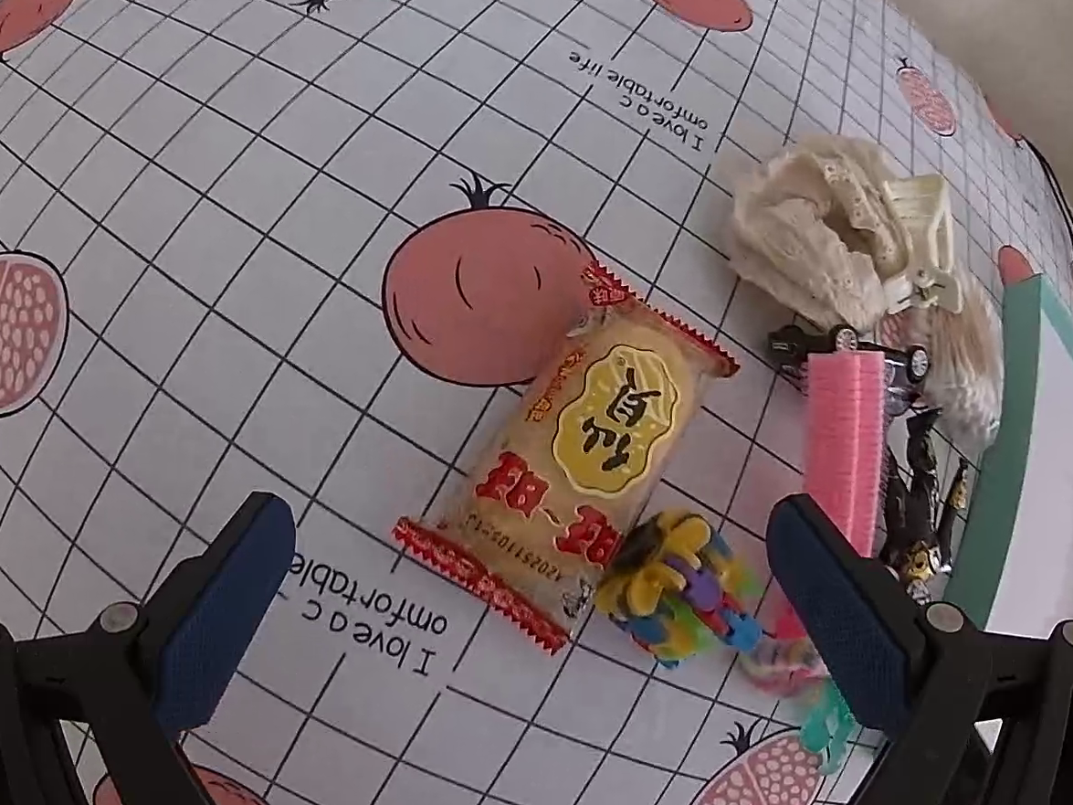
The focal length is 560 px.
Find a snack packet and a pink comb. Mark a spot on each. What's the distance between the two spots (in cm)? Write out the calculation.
Snack packet: at (531, 532), depth ≈ 13.5 cm
Pink comb: at (841, 441), depth ≈ 14.6 cm
Gap across the image ≈ 9.4 cm
Depth gap = 14.6 - 13.5 = 1.1 cm
Straight-line distance = √(gap across the image² + depth gap²) = √(9.4² + 1.1²) = 9.5 cm
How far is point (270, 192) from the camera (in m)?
0.169
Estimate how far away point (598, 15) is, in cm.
23.1
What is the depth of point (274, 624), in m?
0.133
